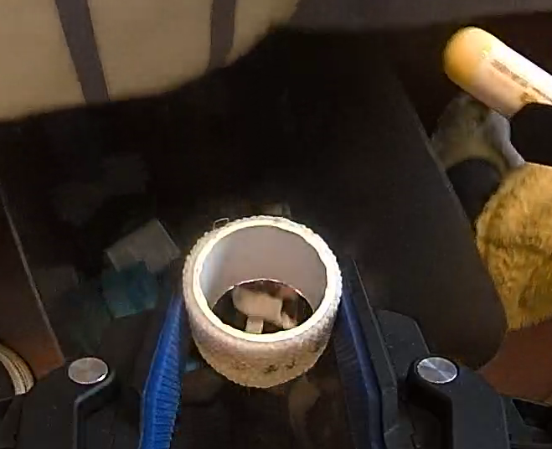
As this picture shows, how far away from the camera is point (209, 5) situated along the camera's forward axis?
0.537 feet

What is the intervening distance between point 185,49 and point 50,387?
0.14 metres

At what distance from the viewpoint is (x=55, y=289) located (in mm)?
191

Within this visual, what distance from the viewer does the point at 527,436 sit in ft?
0.23

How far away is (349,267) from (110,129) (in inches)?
12.99

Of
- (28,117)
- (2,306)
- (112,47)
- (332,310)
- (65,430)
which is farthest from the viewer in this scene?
(2,306)

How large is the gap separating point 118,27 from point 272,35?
112 millimetres

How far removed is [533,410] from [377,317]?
3.5 centimetres

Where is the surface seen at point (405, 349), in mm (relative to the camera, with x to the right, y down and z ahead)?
(23, 23, 90)

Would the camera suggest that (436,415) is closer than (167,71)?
Yes

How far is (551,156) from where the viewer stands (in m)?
0.13

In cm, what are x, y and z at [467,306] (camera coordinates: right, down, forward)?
(9.4, 4.2, 24.1)

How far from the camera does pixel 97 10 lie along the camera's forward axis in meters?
0.14

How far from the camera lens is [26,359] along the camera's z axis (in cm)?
36.9

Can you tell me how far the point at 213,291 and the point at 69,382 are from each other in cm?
4.5

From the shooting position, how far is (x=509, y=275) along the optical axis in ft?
1.11

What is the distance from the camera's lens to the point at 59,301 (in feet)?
0.63

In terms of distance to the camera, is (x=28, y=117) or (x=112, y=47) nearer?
(x=112, y=47)

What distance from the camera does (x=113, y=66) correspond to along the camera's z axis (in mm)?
177

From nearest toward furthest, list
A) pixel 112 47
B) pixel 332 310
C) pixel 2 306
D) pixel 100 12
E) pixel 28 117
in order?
pixel 332 310, pixel 100 12, pixel 112 47, pixel 28 117, pixel 2 306

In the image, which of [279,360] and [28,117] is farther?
[28,117]

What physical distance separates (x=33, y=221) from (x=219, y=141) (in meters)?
0.24

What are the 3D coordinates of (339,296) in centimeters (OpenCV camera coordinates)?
(1.3, 1.5, 10.7)
